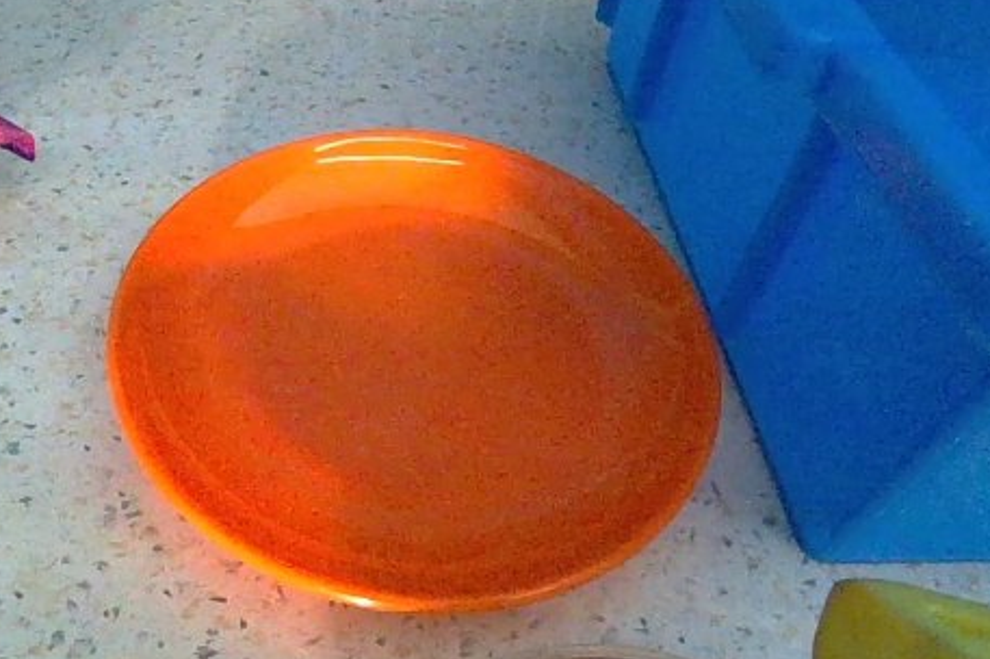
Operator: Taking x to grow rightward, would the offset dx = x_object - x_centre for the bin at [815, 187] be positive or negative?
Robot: positive
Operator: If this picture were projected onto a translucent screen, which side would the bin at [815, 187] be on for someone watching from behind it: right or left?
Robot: left
